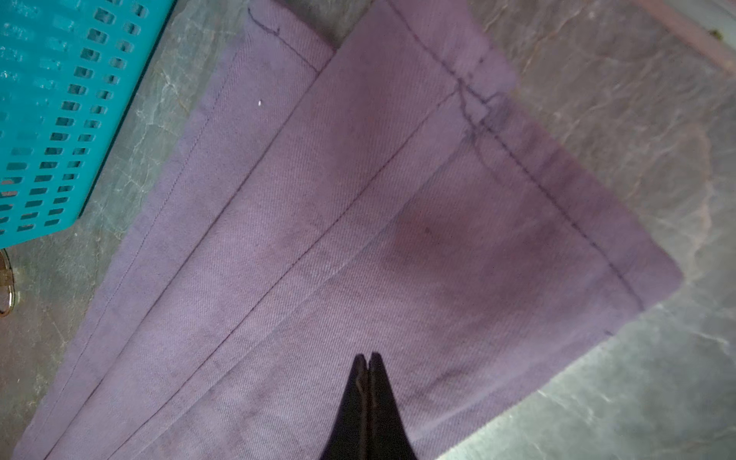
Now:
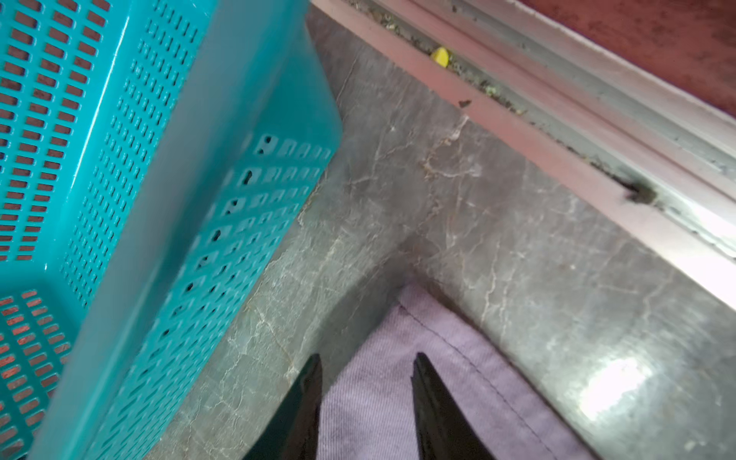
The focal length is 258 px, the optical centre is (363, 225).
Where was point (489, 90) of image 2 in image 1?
out of view
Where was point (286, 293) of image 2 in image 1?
[191, 45]
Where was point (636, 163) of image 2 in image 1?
out of view
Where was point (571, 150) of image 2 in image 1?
out of view
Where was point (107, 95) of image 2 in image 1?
out of view
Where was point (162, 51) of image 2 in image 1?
out of view
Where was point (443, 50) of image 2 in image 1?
out of view
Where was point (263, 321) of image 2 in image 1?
[169, 81]
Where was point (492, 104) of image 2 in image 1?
out of view
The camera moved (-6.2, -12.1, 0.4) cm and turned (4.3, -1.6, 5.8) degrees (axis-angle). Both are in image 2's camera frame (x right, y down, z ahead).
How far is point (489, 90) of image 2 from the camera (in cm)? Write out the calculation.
Same point in image 1: out of view, so can't triangulate
Depth ≈ 14.1 cm
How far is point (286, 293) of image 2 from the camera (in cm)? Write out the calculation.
Same point in image 1: (191, 45)
Lens distortion: small, but non-square pixels can throw off triangulation
Depth ≈ 16.5 cm
